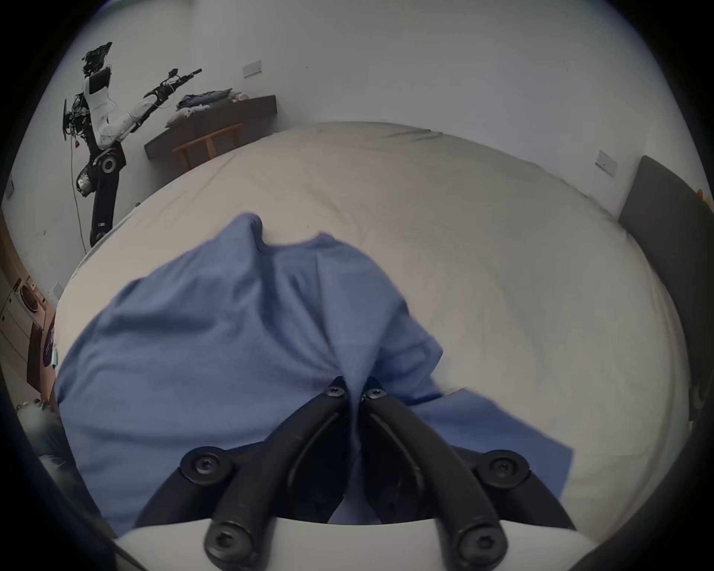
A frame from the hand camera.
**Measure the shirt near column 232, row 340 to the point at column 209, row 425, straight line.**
6.7 cm

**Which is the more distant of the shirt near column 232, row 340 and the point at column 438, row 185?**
The point at column 438, row 185

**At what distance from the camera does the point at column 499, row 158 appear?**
62.3 cm

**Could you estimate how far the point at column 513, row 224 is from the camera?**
27.6 cm

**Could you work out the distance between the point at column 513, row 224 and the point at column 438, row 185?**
15.3 cm

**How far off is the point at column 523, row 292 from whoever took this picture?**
18.5 cm

